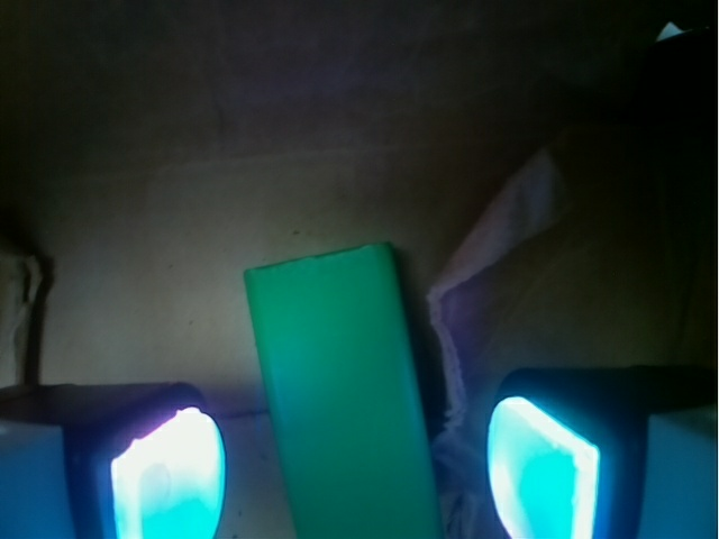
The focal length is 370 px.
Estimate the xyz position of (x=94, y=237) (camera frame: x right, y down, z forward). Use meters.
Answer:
(-0.056, -0.008, 0.082)

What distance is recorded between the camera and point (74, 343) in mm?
81

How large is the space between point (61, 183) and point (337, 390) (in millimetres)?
79

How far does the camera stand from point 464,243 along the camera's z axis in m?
0.081

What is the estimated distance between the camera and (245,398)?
0.265 feet

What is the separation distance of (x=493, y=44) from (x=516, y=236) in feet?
0.136

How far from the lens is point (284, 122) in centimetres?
8.0

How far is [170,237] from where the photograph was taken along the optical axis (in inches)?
3.23

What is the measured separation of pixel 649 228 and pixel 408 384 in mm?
66

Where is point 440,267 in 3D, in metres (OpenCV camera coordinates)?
(0.022, -0.001, 0.081)

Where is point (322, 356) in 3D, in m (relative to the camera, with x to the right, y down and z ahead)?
(-0.004, 0.016, 0.071)

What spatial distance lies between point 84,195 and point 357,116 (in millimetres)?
65

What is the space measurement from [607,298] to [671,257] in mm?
18

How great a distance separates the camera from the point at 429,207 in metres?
0.081

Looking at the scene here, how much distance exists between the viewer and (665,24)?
74 millimetres

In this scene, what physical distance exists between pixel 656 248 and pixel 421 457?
70mm

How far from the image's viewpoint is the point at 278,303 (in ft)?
0.233

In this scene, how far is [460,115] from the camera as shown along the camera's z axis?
78mm
